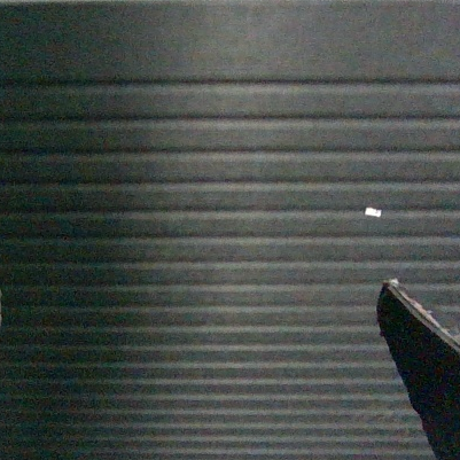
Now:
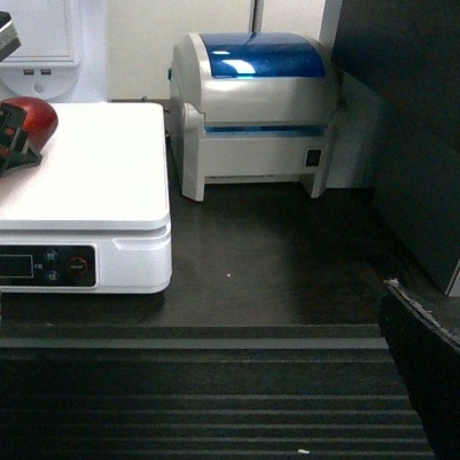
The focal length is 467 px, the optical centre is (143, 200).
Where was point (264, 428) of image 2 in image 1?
[274, 311]
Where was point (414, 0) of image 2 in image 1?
out of view
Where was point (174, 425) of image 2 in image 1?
[169, 306]
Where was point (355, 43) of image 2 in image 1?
out of view
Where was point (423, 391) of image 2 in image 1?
on the gripper
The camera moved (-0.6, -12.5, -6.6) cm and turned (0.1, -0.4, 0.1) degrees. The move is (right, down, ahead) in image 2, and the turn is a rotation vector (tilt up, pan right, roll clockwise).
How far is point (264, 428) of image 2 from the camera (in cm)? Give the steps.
Same point in image 1: (274, 311)
Lens distortion: small
With the camera's turn undone = (274, 311) rotated by (-0.1, 0.4, -0.1) degrees = (278, 312)
Disparity in y = 312 - 428 = -116 px
Pixels from centre = 312 - 200 = 112 px
Depth = (focal length · move down - pixels from centre · move ahead) / disparity = (467 · (-12.5) - 112 · (-6.6)) / (-116) = (-5837.5 - (-739.2)) / (-116) = -5098.3 / (-116) = 44.0 cm
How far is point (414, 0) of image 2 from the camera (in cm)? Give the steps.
Same point in image 1: out of view, so can't triangulate
Estimated depth ≈ 34.5 cm
